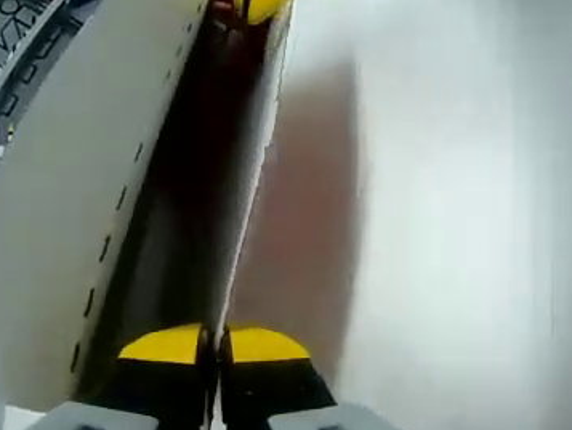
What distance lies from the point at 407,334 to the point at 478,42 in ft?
0.480

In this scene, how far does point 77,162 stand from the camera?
9.9cm

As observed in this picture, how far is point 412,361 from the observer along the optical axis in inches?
4.62

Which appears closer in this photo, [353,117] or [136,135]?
[136,135]

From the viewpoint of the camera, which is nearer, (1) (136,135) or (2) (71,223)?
(2) (71,223)

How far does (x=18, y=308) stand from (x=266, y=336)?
7.6cm

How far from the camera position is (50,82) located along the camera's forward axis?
0.285ft

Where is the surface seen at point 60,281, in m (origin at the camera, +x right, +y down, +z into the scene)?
(-0.071, 0.024, 0.090)

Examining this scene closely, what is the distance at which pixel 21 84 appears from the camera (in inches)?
67.93

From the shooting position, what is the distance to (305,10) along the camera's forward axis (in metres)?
0.275

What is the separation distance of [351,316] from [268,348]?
0.203 ft

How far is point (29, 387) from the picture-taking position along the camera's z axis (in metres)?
0.074

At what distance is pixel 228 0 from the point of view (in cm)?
18.3

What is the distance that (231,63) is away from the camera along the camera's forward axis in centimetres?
19.3

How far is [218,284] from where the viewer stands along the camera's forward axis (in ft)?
0.419

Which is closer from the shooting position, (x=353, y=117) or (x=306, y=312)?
(x=306, y=312)

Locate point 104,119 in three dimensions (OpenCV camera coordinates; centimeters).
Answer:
(-6.7, -3.5, 11.0)

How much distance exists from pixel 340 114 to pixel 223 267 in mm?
118

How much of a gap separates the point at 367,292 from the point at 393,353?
0.100 ft

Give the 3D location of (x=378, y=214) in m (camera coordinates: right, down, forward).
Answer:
(0.044, 0.000, 0.155)

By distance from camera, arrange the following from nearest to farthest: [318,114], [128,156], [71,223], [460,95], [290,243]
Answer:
[71,223]
[128,156]
[460,95]
[290,243]
[318,114]

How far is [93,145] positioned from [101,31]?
0.049 meters

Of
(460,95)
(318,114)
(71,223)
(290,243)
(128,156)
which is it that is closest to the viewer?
(71,223)
